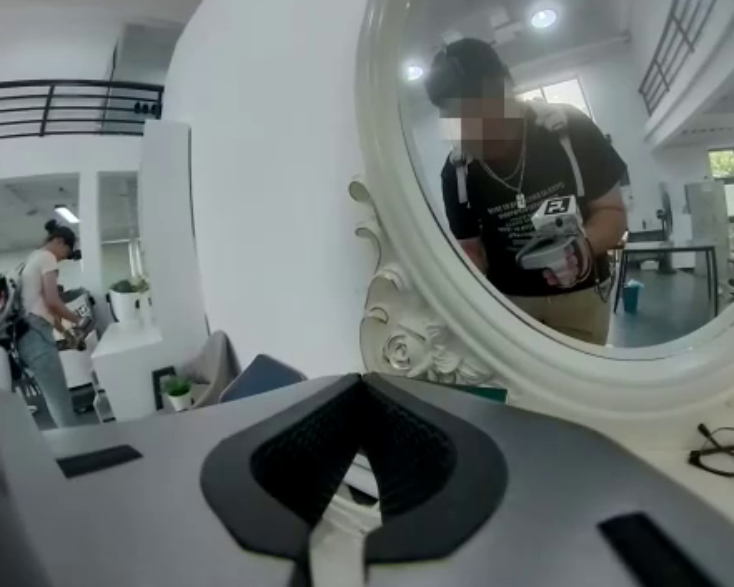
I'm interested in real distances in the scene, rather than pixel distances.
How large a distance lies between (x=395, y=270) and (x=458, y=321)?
98 mm

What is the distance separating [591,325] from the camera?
205mm

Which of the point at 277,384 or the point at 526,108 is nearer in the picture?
the point at 526,108

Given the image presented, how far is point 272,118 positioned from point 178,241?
0.925 metres

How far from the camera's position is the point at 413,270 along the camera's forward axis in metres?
0.282

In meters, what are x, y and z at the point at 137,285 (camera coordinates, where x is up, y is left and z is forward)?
(-0.007, 1.478, 1.299)

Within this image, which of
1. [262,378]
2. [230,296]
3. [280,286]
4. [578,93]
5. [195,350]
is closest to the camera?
[578,93]

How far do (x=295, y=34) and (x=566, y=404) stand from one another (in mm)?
750

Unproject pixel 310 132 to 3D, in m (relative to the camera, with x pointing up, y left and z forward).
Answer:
(0.289, 0.105, 0.388)

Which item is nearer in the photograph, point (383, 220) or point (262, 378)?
point (383, 220)

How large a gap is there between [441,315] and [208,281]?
1.090 metres

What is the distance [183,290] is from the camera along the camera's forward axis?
1082 millimetres

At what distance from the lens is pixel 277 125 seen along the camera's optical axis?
45.2cm

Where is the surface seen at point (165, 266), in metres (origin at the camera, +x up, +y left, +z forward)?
(0.093, 0.959, 1.009)

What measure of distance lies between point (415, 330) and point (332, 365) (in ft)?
0.887

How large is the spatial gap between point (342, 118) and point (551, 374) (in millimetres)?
434

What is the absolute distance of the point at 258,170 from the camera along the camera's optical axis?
1.772ft

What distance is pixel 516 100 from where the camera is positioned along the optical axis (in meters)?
0.189

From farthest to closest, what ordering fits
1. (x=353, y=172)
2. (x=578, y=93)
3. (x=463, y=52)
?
(x=353, y=172) > (x=463, y=52) > (x=578, y=93)

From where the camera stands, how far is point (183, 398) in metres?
0.909

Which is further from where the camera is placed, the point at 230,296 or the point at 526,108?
the point at 230,296

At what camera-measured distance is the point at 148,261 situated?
0.953m

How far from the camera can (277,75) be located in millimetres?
416
